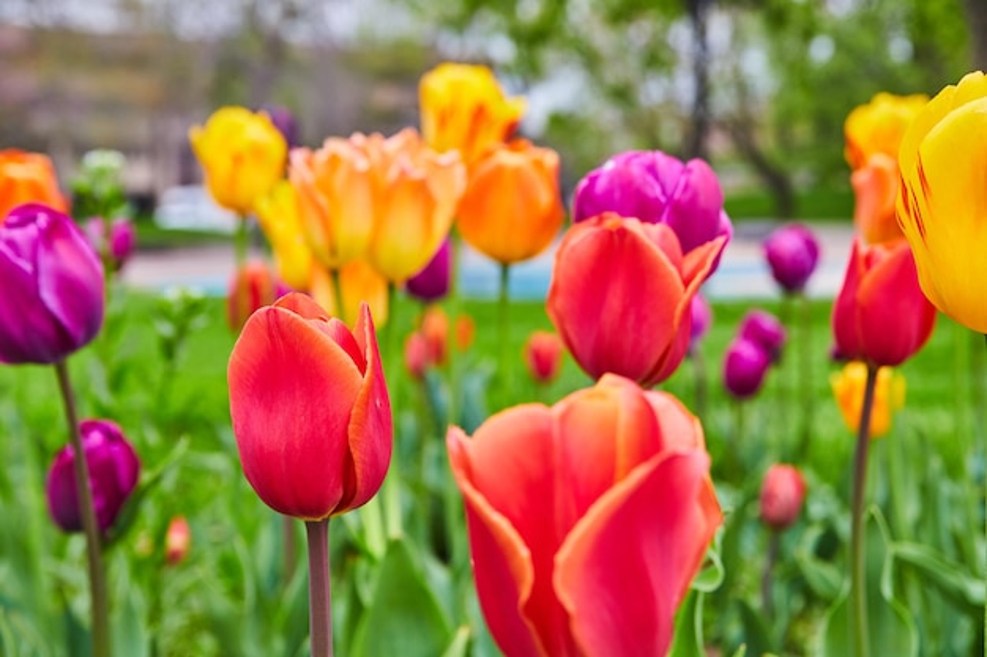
**the depth at the red tulip at (309, 408)? Roughly is fine.**
58cm.

**Compare the depth of the tulip bud at (101, 471) and the purple tulip at (656, 194). Which is farther?**
The tulip bud.

**How far is the point at (637, 465) from me, looking through this camera? Roughly is fine.**
53cm.

**distance from the tulip bud at (101, 471) to the purple tulip at (656, 194)? Roughly is fine.**
30cm.

**please estimate depth for the point at (109, 493)
Roughly is fine.**
86cm.

**Distance of the point at (278, 322) from camera < 30cm? Answer yes or no.**
No.

**please estimate depth for the point at (573, 304)
Roughly is fine.**
68cm.

